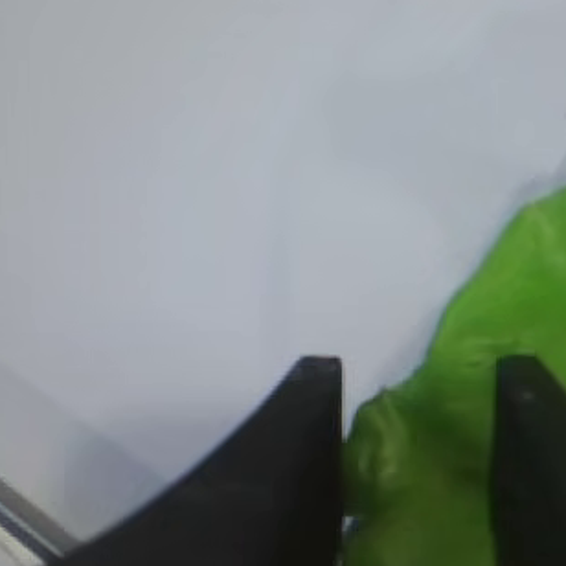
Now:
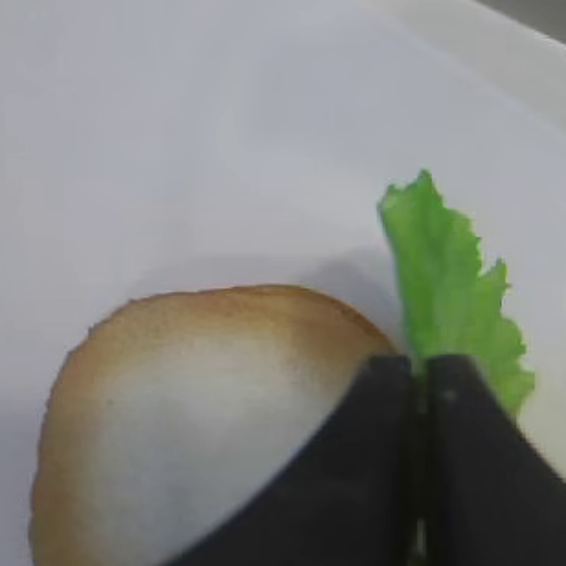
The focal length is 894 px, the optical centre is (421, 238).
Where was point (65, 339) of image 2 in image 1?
out of view
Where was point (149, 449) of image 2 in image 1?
out of view
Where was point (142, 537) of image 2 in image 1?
out of view
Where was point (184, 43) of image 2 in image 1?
out of view
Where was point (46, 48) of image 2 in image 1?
out of view
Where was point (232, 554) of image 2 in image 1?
on the gripper
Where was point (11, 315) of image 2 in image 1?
out of view
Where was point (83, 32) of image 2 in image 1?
out of view
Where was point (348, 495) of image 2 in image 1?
on the gripper
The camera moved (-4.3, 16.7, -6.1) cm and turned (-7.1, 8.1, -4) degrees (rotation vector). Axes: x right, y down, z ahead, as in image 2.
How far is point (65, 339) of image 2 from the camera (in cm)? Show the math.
Same point in image 1: out of view, so can't triangulate
Depth by eye ≈ 24.3 cm
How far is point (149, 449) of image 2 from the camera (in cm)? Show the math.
Same point in image 1: out of view, so can't triangulate
Depth by eye ≈ 21.3 cm
